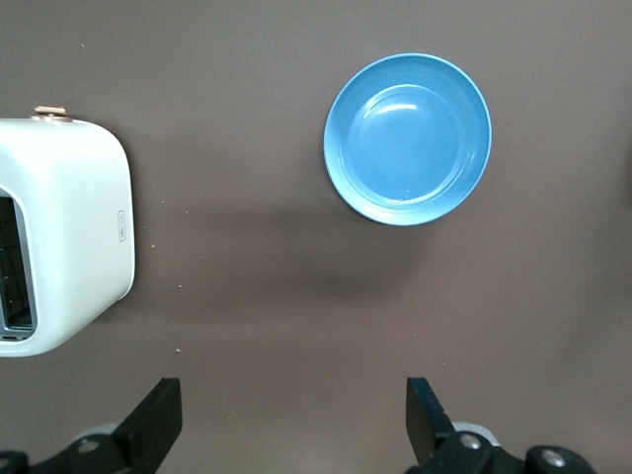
Question: what is distance of the toaster seen at (69,238) to the camera
Reply in plain English.
Answer: Its depth is about 35.9 centimeters.

Question: What distance separates the surface at (354,68) from the camera? Reply in plain English.
Answer: Looks like 45.0 centimeters.

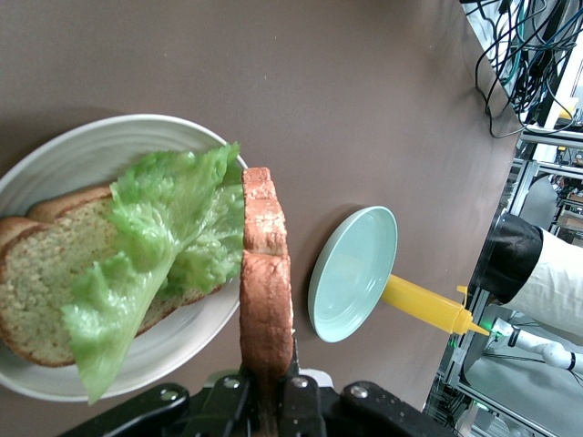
Question: what is distance of the surface at (290,211) to the camera
Reply in plain English.
Answer: Its depth is about 36.8 centimeters.

Question: What distance separates the surface at (281,14) from the camera? Reply in plain English.
Answer: Looks like 28.3 centimeters.

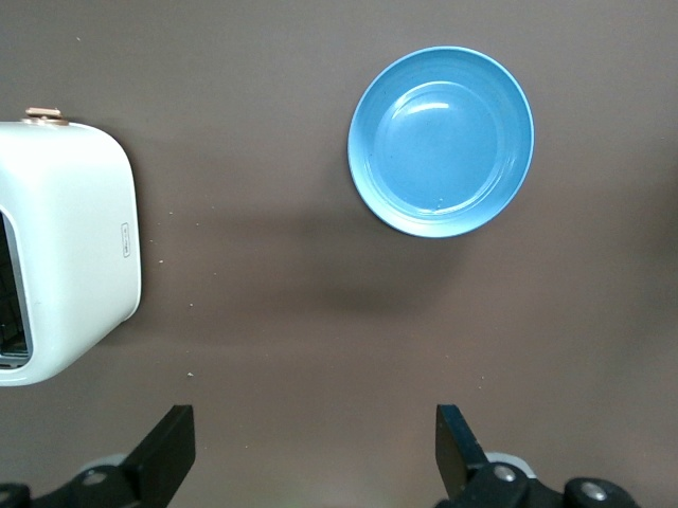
Question: what is distance of the surface at (306,293) to the camera
Reply in plain English.
Answer: Its depth is about 51.0 centimeters.

Question: What distance separates the white toaster seen at (74,254) from the camera? Reply in plain English.
Answer: Looks like 35.7 centimeters.

